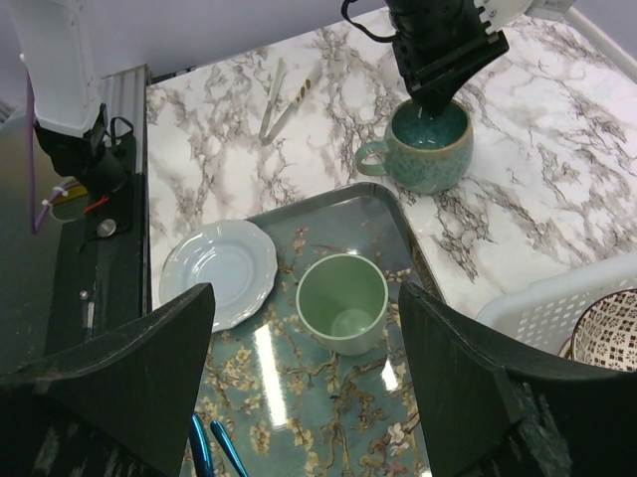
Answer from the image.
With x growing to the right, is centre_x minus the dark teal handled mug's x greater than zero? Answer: no
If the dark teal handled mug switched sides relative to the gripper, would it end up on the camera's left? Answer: yes
